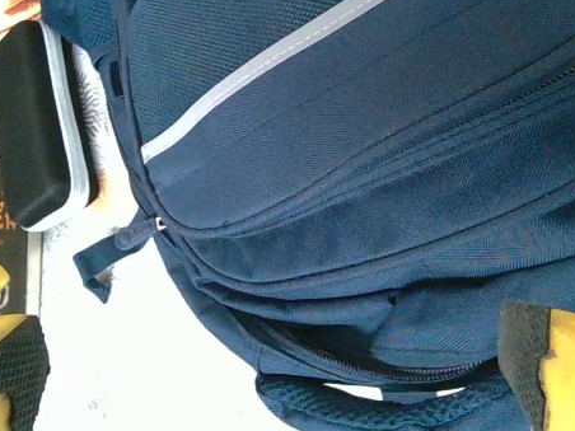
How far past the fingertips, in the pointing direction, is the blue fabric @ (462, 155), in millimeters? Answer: 67 mm
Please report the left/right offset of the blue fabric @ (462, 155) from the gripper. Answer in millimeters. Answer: 59 mm right
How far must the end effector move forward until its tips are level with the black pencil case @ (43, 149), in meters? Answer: 0.264 m
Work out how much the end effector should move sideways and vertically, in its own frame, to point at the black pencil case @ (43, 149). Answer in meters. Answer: 0.167 m left; 0.086 m down
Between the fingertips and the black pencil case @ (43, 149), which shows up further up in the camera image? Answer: the black pencil case @ (43, 149)
